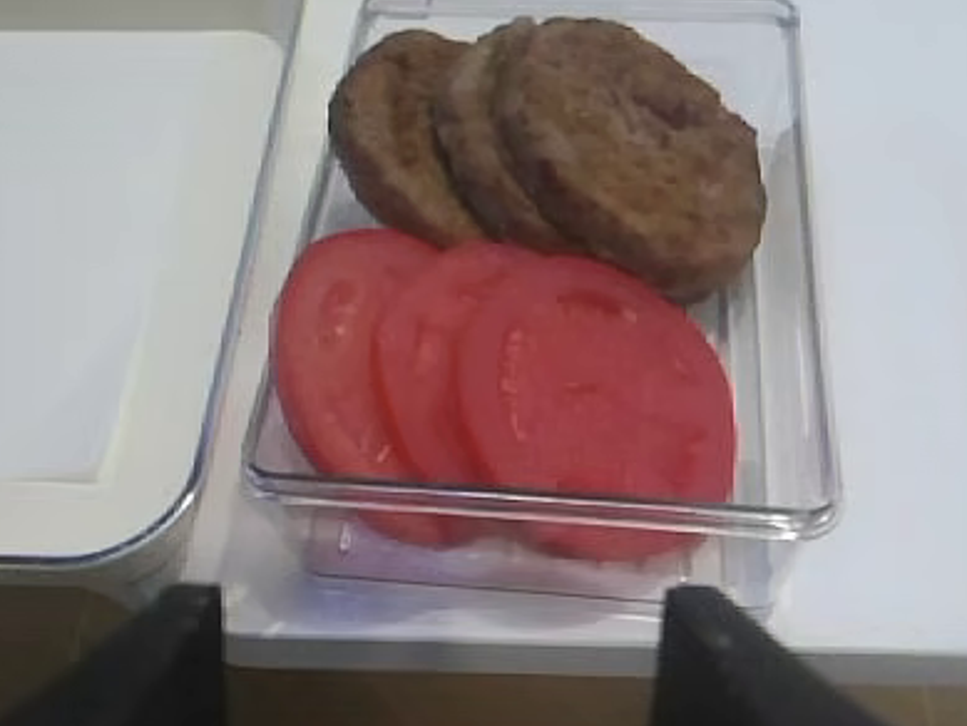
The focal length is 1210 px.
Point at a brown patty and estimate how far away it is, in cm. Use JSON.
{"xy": [627, 150], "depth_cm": 34.0}
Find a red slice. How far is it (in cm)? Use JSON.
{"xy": [595, 394], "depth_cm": 30.9}
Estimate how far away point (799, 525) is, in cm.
25.8
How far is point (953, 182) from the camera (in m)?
0.39
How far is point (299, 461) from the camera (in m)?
0.28
